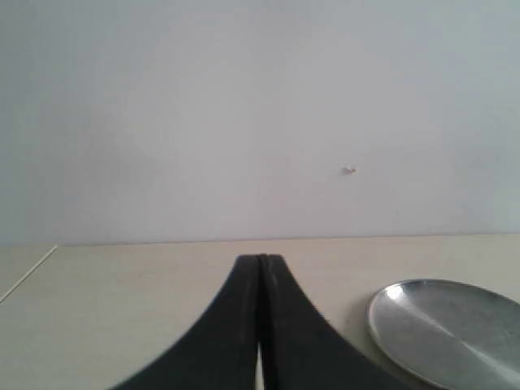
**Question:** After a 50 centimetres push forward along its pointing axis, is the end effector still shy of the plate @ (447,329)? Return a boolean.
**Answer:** false

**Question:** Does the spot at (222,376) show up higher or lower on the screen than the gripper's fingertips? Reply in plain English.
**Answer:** In the picture, the spot at (222,376) appears lower than the gripper's fingertips.

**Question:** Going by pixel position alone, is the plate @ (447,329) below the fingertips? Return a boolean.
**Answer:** True.

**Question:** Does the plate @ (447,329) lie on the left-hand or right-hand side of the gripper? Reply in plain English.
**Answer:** The plate @ (447,329) lies to the gripper's right.

